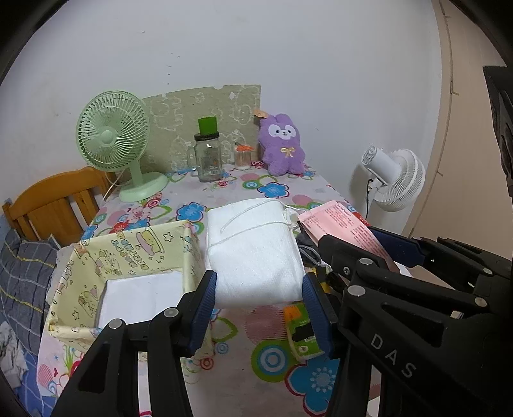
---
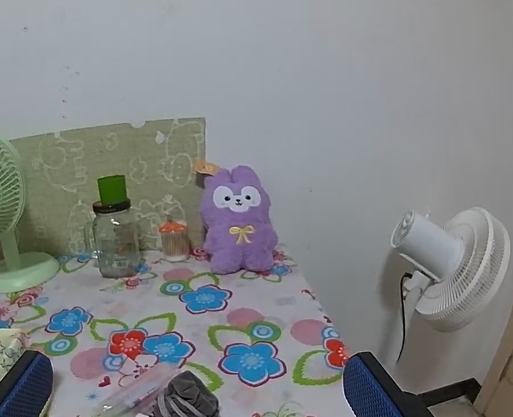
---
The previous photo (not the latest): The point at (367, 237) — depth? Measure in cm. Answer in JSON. {"estimate_cm": 13}
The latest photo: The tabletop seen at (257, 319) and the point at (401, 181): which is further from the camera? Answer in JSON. {"estimate": "point at (401, 181)"}
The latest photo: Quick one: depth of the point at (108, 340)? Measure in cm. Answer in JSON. {"estimate_cm": 41}
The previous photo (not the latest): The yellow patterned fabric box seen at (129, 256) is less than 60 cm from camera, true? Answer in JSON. {"estimate": true}
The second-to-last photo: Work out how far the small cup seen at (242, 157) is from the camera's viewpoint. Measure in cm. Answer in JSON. {"estimate_cm": 60}
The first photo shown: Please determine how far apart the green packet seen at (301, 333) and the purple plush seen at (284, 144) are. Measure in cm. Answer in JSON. {"estimate_cm": 51}
